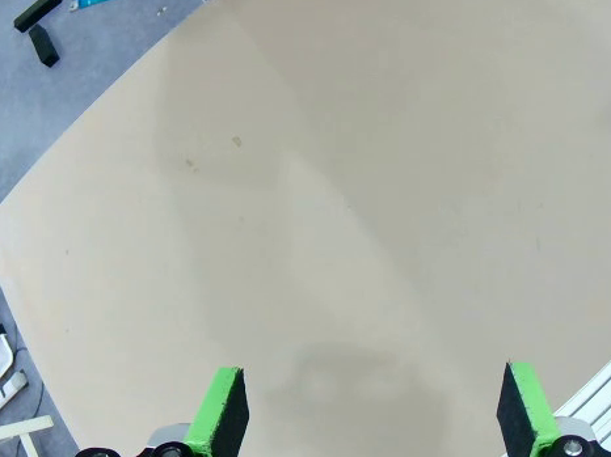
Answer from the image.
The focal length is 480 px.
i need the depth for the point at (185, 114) About 0.506 m
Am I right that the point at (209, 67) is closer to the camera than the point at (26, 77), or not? Yes
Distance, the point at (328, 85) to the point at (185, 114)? About 0.163 m
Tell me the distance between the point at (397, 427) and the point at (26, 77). About 2.064 m
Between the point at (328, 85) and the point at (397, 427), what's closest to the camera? The point at (397, 427)
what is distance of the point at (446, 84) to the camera About 0.439 m
